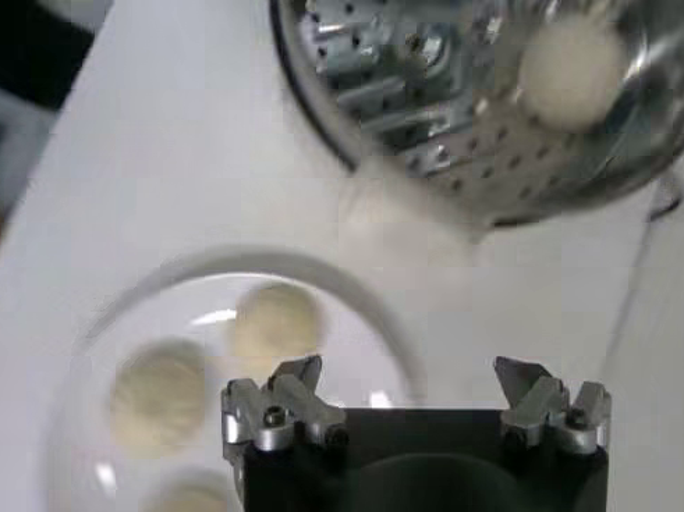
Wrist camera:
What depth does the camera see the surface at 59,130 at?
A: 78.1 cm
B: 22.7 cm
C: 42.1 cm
C: 42.1 cm
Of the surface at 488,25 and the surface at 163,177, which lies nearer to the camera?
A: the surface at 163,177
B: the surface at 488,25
B: the surface at 488,25
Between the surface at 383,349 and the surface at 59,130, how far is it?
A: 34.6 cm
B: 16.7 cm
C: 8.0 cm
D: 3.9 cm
A: 34.6 cm
